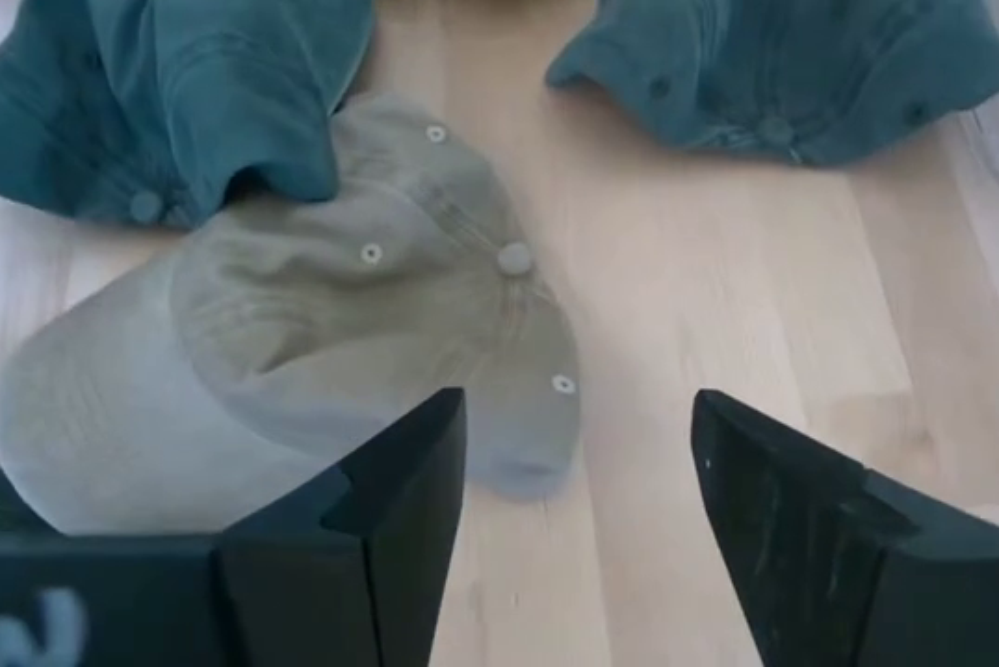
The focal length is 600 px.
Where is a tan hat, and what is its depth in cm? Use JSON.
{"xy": [233, 366], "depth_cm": 20.5}
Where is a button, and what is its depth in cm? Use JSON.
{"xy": [513, 259], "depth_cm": 26.2}
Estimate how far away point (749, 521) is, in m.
0.086
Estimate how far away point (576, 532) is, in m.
0.240
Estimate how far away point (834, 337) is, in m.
0.260
